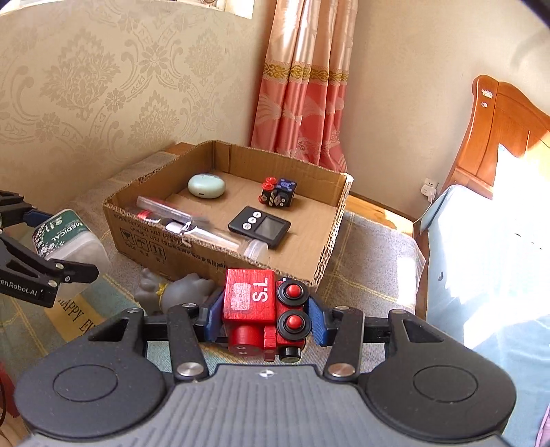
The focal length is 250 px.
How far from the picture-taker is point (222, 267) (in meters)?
0.23

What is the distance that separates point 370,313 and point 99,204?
1.421ft

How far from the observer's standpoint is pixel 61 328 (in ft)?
0.67

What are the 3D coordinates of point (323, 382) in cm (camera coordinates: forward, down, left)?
(5.2, 3.5, -1.4)

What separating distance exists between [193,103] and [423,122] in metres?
1.17

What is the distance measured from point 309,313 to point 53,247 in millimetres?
207

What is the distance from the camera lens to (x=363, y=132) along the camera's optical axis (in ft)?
4.15

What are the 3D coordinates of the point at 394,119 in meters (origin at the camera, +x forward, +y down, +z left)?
(1.152, -0.624, -0.690)

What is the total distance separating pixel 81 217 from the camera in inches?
13.15

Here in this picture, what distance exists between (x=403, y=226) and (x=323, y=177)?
187 mm

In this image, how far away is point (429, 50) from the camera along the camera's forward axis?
32.89 inches

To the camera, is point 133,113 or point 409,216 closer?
point 133,113

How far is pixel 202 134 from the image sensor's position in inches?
27.22

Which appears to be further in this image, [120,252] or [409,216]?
[409,216]

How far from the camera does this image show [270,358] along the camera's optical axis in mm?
118

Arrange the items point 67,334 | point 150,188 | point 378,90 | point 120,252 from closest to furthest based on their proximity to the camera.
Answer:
point 67,334 < point 120,252 < point 150,188 < point 378,90

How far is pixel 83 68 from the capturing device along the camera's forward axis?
27.2 cm

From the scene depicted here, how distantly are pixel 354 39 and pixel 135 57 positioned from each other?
1158 mm

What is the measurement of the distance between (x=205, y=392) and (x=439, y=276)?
1.03 metres

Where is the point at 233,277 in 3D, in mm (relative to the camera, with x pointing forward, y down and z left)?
(132, 22, 17)

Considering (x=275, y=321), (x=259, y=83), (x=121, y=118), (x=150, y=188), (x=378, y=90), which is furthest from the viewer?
(x=378, y=90)

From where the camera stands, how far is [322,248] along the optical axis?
329mm
